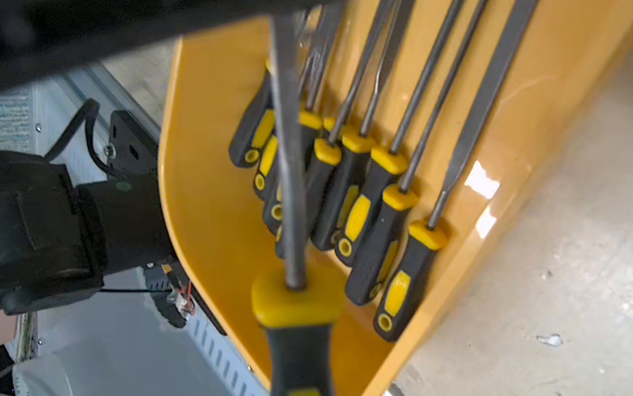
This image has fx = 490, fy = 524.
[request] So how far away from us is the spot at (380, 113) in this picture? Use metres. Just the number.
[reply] 0.232
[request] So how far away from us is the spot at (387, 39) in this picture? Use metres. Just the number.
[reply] 0.218
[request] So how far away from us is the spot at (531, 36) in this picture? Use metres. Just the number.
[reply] 0.179
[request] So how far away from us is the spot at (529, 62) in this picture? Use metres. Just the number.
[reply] 0.181
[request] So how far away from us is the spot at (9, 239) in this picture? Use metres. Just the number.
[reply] 0.283
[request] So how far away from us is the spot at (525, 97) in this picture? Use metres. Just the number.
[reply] 0.183
